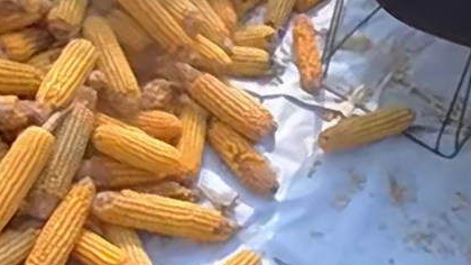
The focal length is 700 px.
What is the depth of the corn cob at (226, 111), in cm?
115.7
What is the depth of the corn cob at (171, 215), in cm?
105.4
